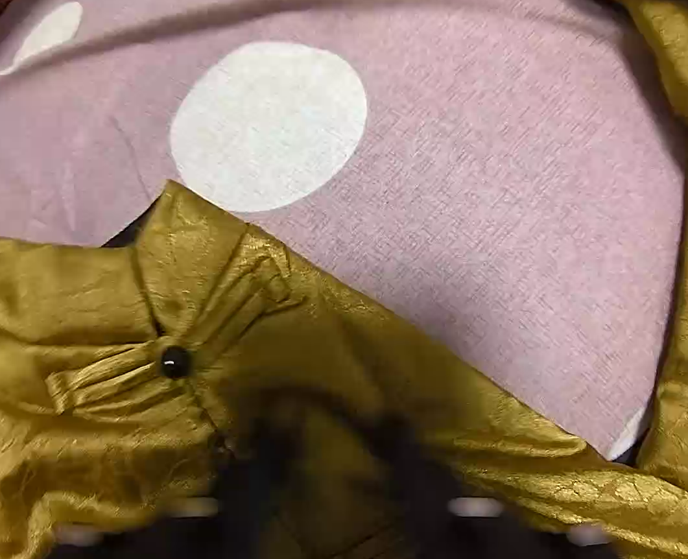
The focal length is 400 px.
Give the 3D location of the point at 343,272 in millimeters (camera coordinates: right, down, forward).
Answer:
(0, -2, 126)

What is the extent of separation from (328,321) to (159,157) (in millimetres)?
95

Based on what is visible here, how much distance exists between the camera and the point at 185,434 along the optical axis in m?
0.11

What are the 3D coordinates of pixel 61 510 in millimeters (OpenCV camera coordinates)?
(-103, 79, 98)

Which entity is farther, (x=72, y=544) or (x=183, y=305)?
(x=183, y=305)

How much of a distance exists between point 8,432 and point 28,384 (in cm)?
2.6

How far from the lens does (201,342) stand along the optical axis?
114 mm

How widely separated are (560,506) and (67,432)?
0.549ft

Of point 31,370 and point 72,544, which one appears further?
point 31,370

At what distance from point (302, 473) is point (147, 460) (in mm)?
51

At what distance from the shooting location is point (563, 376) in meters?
0.11

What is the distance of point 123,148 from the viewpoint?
0.14 metres

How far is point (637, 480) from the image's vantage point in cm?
9.5

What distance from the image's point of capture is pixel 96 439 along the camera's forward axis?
0.10 meters

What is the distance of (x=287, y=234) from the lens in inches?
5.12

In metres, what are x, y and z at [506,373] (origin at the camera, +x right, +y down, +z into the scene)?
(0.051, 0.028, 0.115)

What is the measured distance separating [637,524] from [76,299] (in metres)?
0.22

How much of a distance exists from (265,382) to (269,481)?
0.03 metres

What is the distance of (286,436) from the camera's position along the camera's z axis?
0.11 metres

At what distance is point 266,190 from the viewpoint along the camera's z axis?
0.13m

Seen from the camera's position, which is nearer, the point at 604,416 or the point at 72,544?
the point at 72,544
